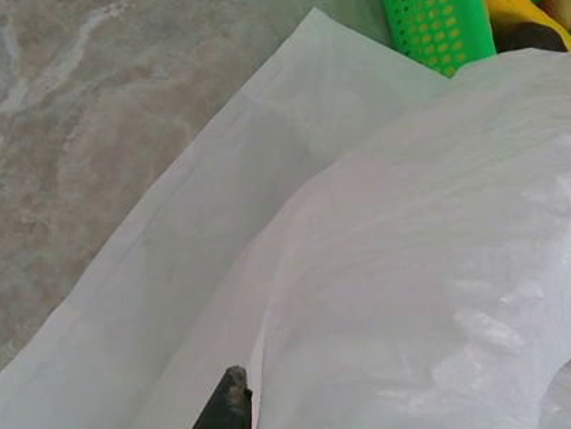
I need to know: is the spot at [20, 139] over 10 centimetres from the camera? Format: JSON
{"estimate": true}
I need to know: is the spot at [381, 92] over 20 centimetres from the camera? Format: JSON
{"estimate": true}
I need to know: is the spot at [345, 78] over 60 centimetres from the camera? Format: JSON
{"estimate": false}
I need to know: is the spot at [66, 93] over 54 centimetres from the camera? Format: JSON
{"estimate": false}
I need to know: is the spot at [487, 206] over 22 centimetres from the camera? Format: JSON
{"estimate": false}
